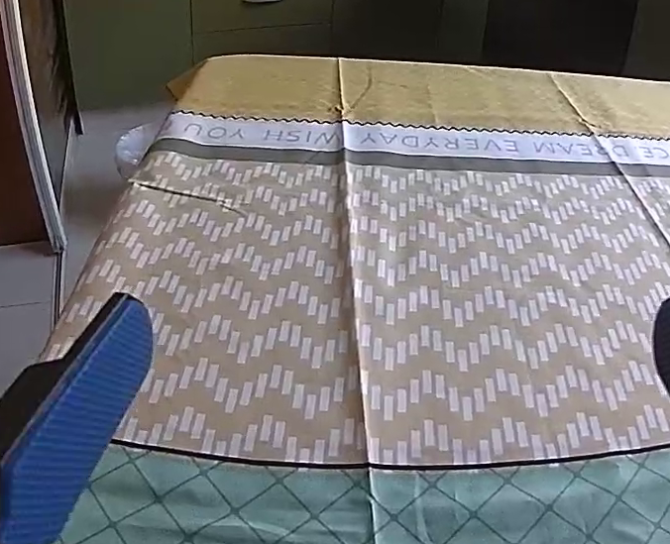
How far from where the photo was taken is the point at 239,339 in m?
0.357

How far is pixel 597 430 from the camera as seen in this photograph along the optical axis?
30.5 cm

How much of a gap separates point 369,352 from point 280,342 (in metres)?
0.051

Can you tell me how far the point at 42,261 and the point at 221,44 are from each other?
0.891 m

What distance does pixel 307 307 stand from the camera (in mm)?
377

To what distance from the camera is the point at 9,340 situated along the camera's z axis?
1.242m

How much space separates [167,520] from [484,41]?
177.3 centimetres

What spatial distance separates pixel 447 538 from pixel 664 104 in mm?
566

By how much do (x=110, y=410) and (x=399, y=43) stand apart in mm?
2071

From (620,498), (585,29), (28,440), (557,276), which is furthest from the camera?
(585,29)

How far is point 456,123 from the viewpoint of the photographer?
1.829ft

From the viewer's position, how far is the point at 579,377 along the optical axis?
33.4cm

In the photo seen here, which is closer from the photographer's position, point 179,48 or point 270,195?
point 270,195

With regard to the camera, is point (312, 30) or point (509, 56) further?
point (312, 30)

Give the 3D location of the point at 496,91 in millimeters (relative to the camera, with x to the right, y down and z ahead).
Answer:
(171, -189, 612)

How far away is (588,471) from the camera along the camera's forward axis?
0.287 metres

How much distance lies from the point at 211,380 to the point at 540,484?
0.594 feet

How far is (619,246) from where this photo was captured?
422mm

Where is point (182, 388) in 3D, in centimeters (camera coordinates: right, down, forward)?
(-8.4, 6.7, 32.7)

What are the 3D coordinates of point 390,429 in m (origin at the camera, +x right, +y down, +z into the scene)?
(0.027, 0.083, 0.312)

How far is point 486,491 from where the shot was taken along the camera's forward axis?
283mm

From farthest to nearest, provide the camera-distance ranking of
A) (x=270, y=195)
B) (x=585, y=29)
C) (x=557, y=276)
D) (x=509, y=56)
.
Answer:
(x=509, y=56) → (x=585, y=29) → (x=270, y=195) → (x=557, y=276)

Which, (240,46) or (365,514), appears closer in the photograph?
(365,514)
